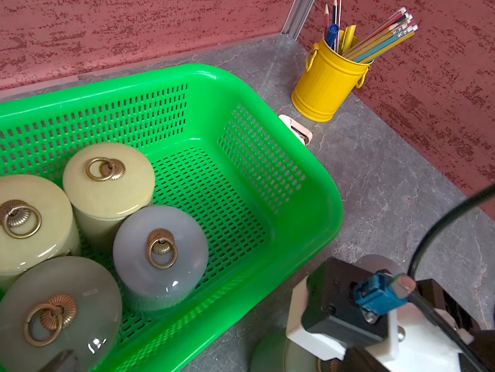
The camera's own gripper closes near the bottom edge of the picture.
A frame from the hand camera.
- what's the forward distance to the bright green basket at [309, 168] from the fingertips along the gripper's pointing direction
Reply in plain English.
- 24.4 cm ahead.
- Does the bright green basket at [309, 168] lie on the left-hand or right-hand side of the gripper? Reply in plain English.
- Right, I think.
